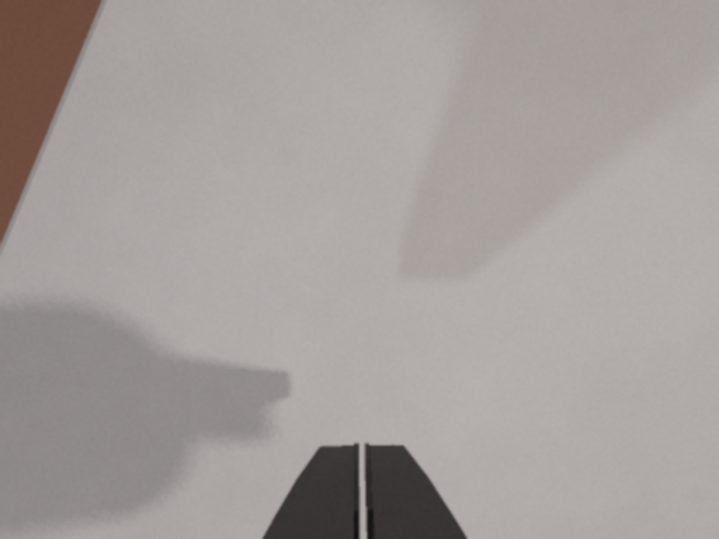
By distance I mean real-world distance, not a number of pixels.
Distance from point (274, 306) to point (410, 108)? approximately 59 mm
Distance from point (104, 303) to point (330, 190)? approximately 66 mm
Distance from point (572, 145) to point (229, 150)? approximately 82 mm
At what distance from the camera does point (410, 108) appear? approximately 139 mm
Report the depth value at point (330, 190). approximately 144 mm
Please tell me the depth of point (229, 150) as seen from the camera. approximately 142 mm
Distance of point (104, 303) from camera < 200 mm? yes
